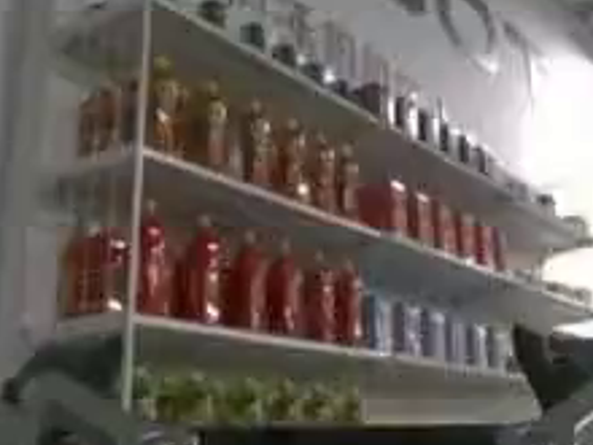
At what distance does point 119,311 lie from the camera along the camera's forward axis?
4.688 feet

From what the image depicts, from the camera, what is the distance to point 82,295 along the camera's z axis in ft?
5.104

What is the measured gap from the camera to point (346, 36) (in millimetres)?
2533

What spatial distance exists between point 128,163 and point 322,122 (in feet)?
2.033

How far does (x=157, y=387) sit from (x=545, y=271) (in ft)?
6.763

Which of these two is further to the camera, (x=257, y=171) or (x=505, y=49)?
(x=505, y=49)

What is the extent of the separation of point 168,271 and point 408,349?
0.840m

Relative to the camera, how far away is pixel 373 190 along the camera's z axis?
216.6cm

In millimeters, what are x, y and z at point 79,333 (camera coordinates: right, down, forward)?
(-359, 179, 1468)

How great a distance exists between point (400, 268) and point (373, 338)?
0.760ft

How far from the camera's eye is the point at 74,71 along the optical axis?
1.688 m

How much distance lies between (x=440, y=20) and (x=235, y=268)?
1.634m

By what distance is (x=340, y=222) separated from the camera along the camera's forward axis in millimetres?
1918

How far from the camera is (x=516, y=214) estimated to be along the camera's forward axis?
8.981 feet

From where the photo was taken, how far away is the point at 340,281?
1.991 m

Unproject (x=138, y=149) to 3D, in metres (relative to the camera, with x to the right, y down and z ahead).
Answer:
(-0.262, -0.122, 1.447)

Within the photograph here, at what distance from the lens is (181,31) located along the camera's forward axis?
5.201 ft

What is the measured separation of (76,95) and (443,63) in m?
1.610

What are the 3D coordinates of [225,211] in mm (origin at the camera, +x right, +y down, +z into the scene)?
(-142, -25, 1741)
